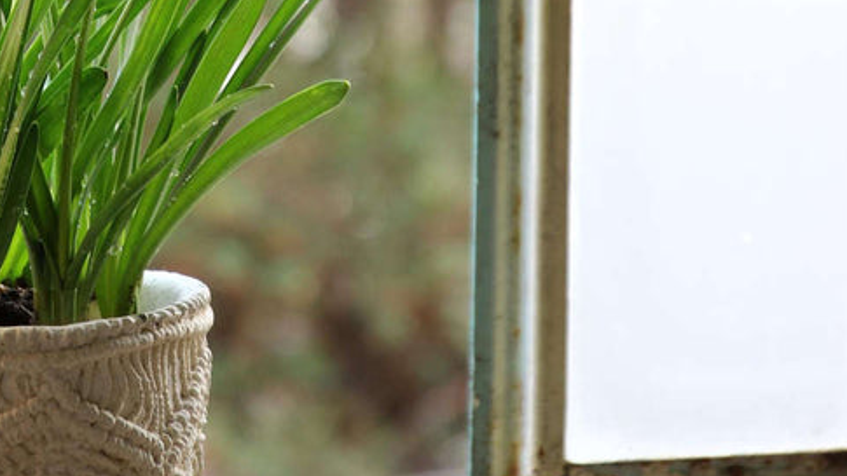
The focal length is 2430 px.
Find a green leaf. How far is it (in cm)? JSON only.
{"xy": [240, 154], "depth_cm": 83.7}
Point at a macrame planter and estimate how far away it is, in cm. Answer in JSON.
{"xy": [25, 457], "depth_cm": 80.0}
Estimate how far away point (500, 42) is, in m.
0.994
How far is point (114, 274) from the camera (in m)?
0.843
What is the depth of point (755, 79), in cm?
103.2
